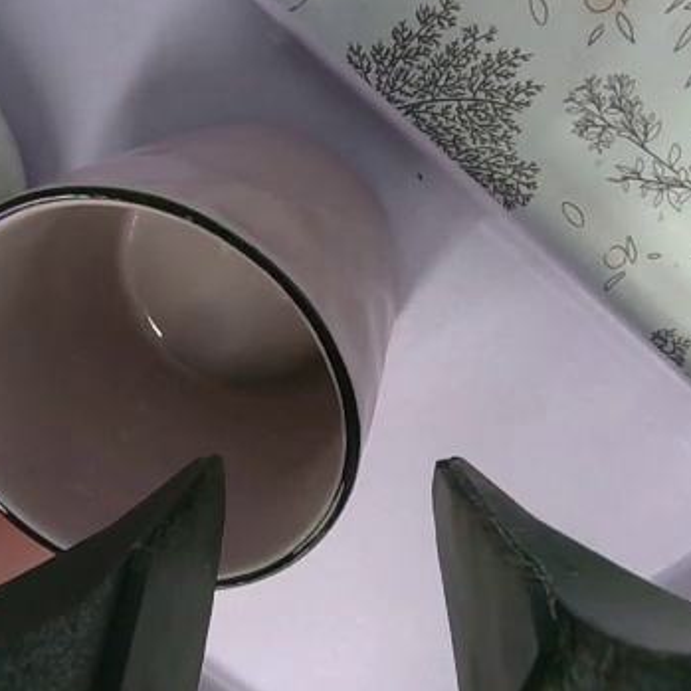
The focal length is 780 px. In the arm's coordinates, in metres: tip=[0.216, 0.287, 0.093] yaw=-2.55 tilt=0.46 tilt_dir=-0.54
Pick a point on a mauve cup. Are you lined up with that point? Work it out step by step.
Mauve cup: at (181, 303)
Where the gripper would land: (328, 468)
Gap right in the image: about -0.061 m
Gap up in the image: about 0.000 m
Image right, in the arm's axes = (cos(yaw), sin(yaw)) = (cos(-2.55), sin(-2.55)) = (-0.830, -0.558)
Image up, in the arm's axes = (-sin(yaw), cos(yaw)) = (0.558, -0.830)
Move = gap right * image right + gap up * image up = -0.061 * (-0.830, -0.558) + 0.000 * (0.558, -0.830) = (0.051, 0.034) m
Goal = tip + move = (0.216, 0.287) + (0.051, 0.034) = (0.267, 0.321) m
Distance to move = sqrt(0.051^2 + 0.034^2) = 0.061 m
Lined up (within 0.02 m)? 0.061 >= 0.02, so no
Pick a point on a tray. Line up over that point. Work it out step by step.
Tray: at (115, 36)
Where the gripper would land: (328, 468)
Gap right in the image: about -0.075 m
Gap up in the image: about 0.073 m
Image right, in the arm's axes = (cos(yaw), sin(yaw)) = (cos(-2.55), sin(-2.55)) = (-0.830, -0.558)
Image up, in the arm's axes = (-sin(yaw), cos(yaw)) = (0.558, -0.830)
Move = gap right * image right + gap up * image up = -0.075 * (-0.830, -0.558) + 0.073 * (0.558, -0.830) = (0.103, -0.019) m
Goal = tip + move = (0.216, 0.287) + (0.103, -0.019) = (0.319, 0.268) m
Distance to move = sqrt(0.103^2 + (-0.019)^2) = 0.105 m
Lined up to begin with (within 0.02 m)? 0.105 >= 0.02, so no
